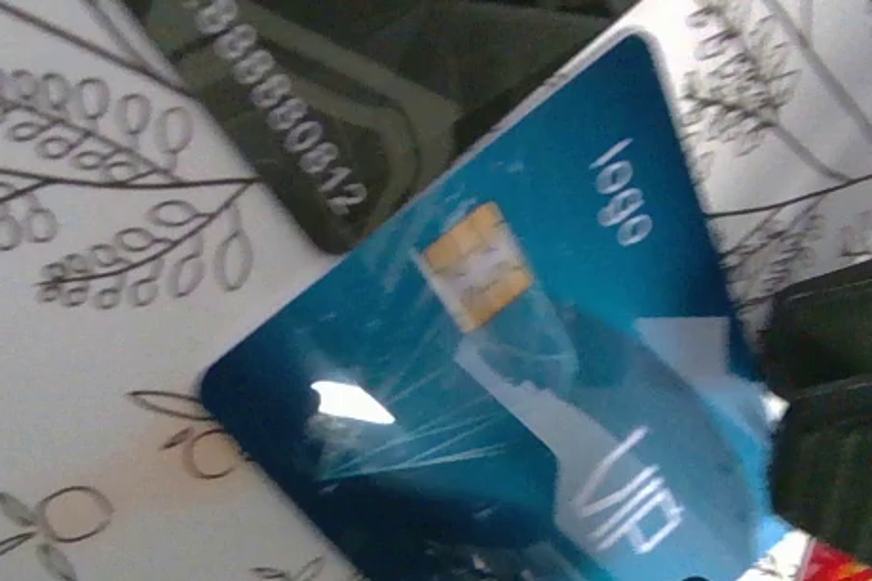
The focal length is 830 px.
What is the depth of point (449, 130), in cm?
7.2
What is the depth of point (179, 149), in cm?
6.2
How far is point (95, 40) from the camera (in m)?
0.057
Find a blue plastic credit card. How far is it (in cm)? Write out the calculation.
Location: (492, 401)
Edges: (363, 573), (722, 275)
Apparent size = √((722 − 363)² + (573 − 275)²) = 467 px
True size ≈ 5.3 cm
Distance from the camera = focal length × true size ÷ apparent size = 830 × 5.3 ÷ 467 = 9.4 cm
